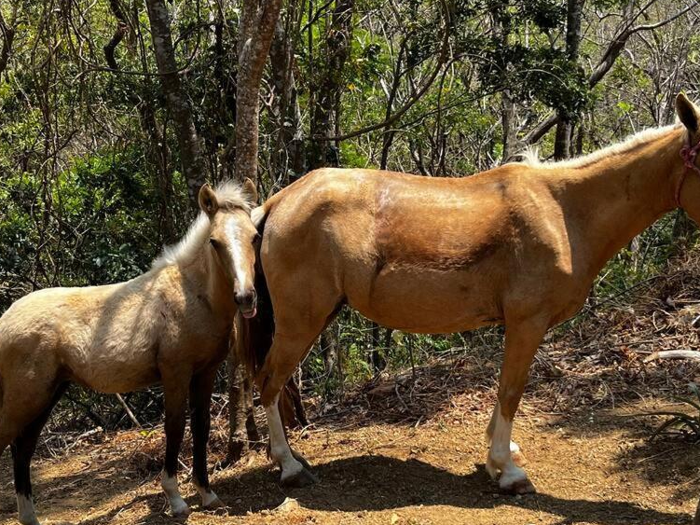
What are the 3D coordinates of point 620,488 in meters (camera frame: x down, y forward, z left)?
(1.59, 5.21, -1.90)

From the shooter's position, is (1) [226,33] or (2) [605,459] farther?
(1) [226,33]

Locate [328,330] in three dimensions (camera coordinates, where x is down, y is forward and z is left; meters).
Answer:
(0.81, 8.89, 0.25)

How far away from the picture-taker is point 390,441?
21.0 feet

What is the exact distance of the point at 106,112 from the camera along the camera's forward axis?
28.3 feet

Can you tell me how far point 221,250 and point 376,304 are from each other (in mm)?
1258

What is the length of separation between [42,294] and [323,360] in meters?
4.42

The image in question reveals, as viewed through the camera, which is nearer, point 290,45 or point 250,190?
point 250,190

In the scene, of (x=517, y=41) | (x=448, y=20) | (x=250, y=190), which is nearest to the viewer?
(x=250, y=190)

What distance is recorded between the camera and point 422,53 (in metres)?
8.99

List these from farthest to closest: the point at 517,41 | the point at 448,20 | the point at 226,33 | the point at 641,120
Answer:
the point at 641,120, the point at 517,41, the point at 226,33, the point at 448,20

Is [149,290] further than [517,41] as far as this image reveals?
No

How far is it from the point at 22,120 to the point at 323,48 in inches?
167

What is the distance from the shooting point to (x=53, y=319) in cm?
518

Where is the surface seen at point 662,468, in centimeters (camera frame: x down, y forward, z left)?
(149, 534, -225)

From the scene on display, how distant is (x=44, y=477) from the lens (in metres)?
6.92

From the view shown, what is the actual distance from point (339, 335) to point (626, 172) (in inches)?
161

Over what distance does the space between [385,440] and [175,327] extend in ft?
7.35

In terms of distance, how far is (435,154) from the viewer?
10.3 metres

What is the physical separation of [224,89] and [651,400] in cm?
527

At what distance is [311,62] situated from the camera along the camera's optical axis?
8335mm

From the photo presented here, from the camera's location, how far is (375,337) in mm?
10087

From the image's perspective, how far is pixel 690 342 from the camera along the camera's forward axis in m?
7.50
